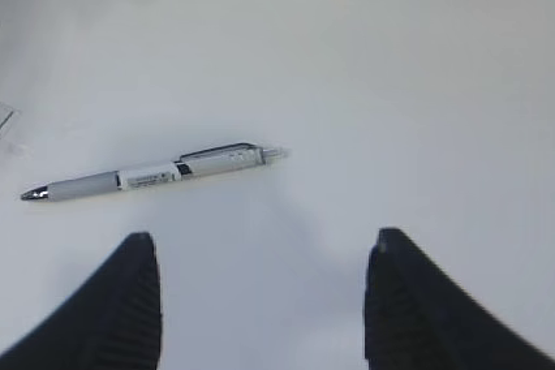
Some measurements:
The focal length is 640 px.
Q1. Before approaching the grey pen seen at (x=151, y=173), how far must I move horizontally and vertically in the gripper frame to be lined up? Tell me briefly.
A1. Move 5.8 cm left and 10.9 cm down.

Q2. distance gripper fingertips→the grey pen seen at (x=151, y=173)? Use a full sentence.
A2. From the fingertips, the distance to the grey pen seen at (x=151, y=173) comes to 25.2 cm.

